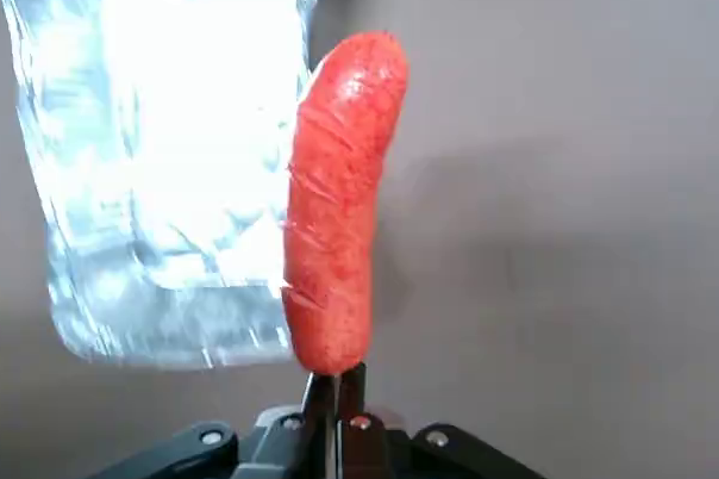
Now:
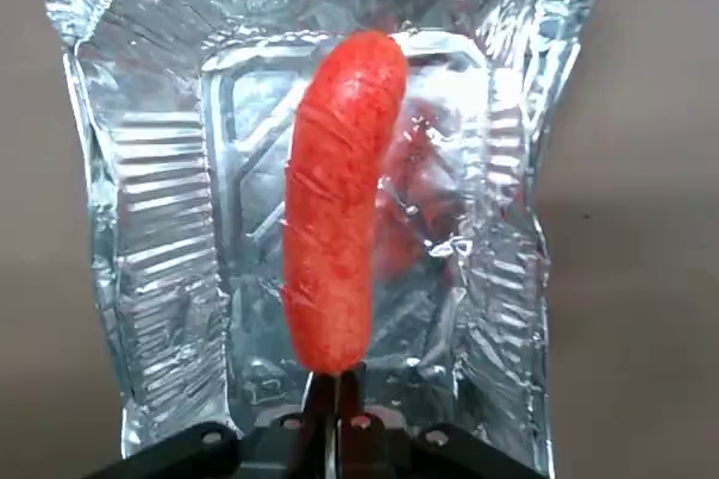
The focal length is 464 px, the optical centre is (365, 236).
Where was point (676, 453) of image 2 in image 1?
[458, 258]
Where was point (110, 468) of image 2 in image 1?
on the gripper
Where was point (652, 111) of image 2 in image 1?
[413, 8]
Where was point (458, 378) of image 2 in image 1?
hidden
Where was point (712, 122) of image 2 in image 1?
[453, 15]
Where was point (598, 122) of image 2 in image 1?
[378, 17]
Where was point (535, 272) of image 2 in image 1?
hidden
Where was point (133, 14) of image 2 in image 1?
out of view
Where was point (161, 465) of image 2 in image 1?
on the gripper
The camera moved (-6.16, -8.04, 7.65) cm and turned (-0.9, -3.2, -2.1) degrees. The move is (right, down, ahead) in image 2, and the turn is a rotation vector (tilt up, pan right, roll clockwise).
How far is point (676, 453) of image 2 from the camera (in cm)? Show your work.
Match in image 1: (458, 258)
Lens distortion: small
With the camera's turn undone = (458, 258) rotated by (0.9, 3.2, 2.1) degrees = (484, 255)
Parallax in y = 255 - 453 = -198 px
Pixels from centre = 255 - 236 = 19 px
Depth = (focal length * move down - pixels from centre * move ahead) / parallax = (464 * (-8.04) - 19 * 7.65) / (-198) = (-3730.56 - 145.35) / (-198) = -3875.91 / (-198) = 19.6 cm
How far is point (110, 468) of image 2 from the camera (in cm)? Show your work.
Match in image 1: it moves with the camera, so can't triangulate
Depth: about 9.2 cm
